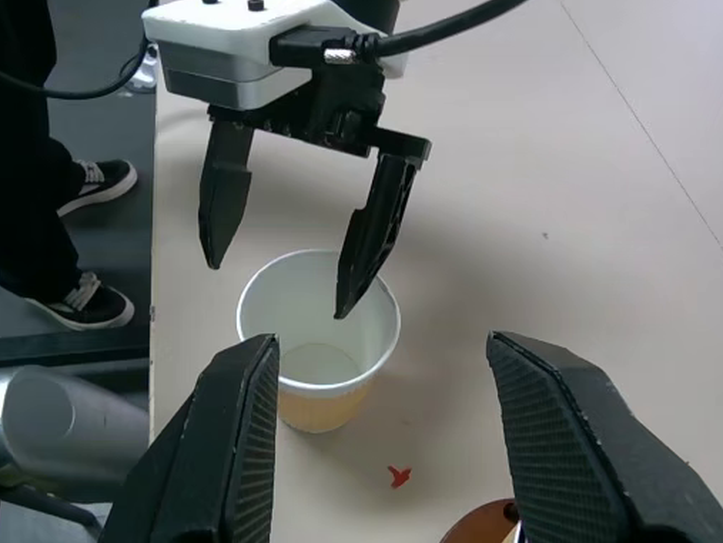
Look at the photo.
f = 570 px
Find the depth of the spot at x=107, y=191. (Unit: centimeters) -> 130.8 centimeters.
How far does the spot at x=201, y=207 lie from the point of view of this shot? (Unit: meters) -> 0.261 meters.
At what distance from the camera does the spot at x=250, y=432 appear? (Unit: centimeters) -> 7.0 centimeters.
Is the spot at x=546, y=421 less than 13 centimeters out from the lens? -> Yes.
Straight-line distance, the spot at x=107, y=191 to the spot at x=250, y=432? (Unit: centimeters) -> 138.8 centimeters.
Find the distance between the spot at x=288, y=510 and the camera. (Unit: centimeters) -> 28.5 centimeters.
